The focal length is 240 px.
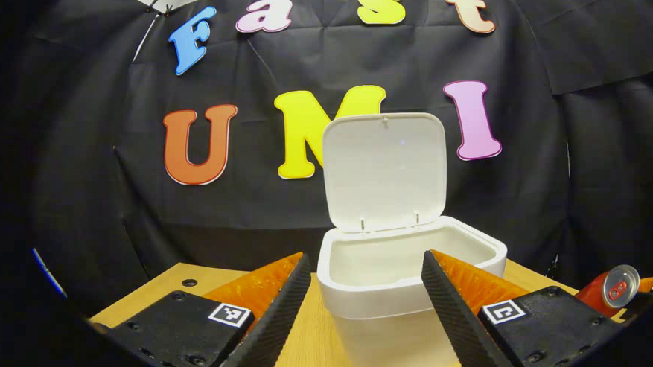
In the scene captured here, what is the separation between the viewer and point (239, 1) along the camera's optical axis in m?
0.652

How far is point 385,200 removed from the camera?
13.37 inches

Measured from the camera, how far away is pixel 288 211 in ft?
2.178

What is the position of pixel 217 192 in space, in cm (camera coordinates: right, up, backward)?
(-33.5, -3.8, -67.4)

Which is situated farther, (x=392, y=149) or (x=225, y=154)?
(x=225, y=154)

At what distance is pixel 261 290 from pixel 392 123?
0.947 feet

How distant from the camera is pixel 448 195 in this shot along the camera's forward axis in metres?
0.667

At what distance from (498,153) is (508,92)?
0.849 feet

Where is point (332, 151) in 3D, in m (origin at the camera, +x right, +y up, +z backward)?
(0.008, 0.050, -0.325)

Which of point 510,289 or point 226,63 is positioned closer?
point 510,289

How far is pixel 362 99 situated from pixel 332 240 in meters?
0.520

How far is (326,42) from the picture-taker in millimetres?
660

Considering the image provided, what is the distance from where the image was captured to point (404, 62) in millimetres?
670

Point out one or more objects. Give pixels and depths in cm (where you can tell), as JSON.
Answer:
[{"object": "white desktop bin", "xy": [401, 300], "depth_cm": 17.0}, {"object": "tabletop", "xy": [301, 359]}]

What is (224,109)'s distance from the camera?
26.49 inches

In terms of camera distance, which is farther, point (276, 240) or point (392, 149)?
point (276, 240)

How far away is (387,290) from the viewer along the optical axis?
169 mm

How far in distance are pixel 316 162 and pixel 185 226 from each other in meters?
0.502
